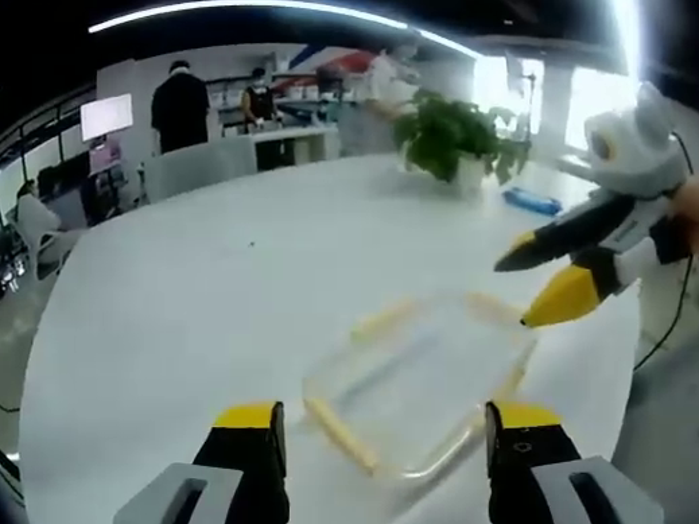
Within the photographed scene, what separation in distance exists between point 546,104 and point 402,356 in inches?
191.75

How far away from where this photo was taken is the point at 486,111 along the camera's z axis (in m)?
0.65

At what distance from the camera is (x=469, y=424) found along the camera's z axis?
0.656 ft

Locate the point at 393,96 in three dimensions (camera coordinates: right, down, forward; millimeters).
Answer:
(211, -886, 1331)

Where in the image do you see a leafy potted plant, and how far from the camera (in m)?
(465,142), 0.626 m

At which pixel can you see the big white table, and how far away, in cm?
[243,283], 39.6 cm

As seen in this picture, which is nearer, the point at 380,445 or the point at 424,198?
the point at 380,445

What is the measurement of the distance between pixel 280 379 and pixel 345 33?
210.48 inches

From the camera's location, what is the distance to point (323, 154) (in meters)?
2.99

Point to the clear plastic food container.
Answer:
(418, 384)

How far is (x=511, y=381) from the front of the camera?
0.23 m

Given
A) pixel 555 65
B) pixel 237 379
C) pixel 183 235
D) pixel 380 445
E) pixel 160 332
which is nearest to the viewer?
pixel 380 445

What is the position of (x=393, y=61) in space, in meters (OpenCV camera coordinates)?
(0.210, -1.131, 1.306)

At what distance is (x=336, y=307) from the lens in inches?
13.61

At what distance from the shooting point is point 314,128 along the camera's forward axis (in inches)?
116.26

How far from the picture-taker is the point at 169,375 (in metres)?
0.25

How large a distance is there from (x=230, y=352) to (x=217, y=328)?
0.05 meters

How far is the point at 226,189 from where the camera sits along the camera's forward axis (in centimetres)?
87.9

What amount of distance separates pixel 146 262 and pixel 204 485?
0.56 meters

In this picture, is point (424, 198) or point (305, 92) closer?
point (424, 198)
